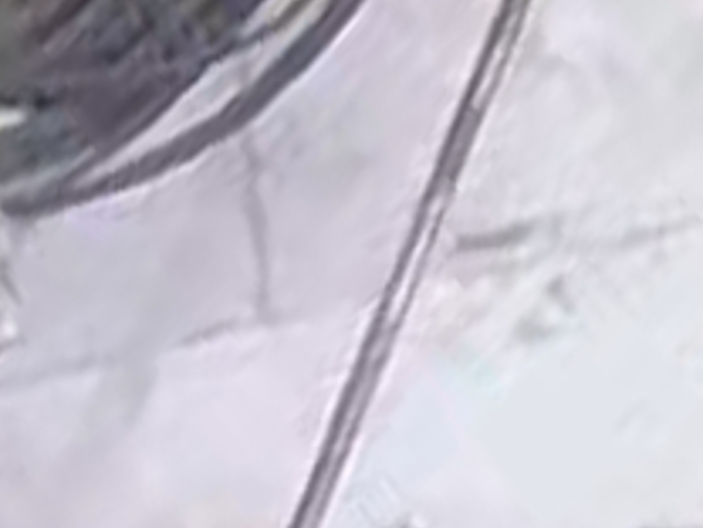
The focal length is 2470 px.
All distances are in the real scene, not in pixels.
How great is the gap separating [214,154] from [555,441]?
1.126 ft

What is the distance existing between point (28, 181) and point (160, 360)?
15.6cm

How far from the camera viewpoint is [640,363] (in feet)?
4.844

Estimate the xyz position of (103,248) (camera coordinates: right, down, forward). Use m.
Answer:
(-0.125, -0.008, 1.244)

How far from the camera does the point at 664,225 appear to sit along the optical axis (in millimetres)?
1453

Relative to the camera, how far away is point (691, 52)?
1.412 meters

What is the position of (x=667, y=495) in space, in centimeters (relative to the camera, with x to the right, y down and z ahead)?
(19.3, 14.1, 151.4)

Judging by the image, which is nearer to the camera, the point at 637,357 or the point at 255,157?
the point at 255,157

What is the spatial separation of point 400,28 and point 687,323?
338 mm

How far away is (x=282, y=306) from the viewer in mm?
1322

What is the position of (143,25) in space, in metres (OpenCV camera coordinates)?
(-0.101, -0.115, 1.191)

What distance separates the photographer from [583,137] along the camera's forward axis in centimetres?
139.7

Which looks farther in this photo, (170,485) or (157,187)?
(170,485)

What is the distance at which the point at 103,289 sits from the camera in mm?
1267

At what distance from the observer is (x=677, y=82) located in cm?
141.6

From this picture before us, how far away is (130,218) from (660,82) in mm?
347

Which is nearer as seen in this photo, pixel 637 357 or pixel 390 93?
pixel 390 93

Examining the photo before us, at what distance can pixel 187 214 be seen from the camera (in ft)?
4.113

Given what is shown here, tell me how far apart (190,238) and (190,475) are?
0.162 m

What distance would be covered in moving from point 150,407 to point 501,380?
8.81 inches

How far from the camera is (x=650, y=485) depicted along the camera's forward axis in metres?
1.508
